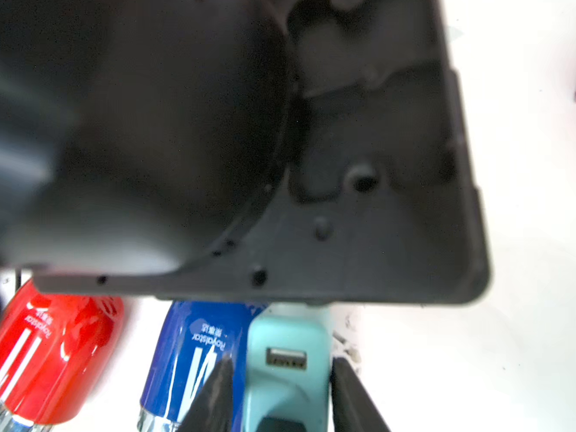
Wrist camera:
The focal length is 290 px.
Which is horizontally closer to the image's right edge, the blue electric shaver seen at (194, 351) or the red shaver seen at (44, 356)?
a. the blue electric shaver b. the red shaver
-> a
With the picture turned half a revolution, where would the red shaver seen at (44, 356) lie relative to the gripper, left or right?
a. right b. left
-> a
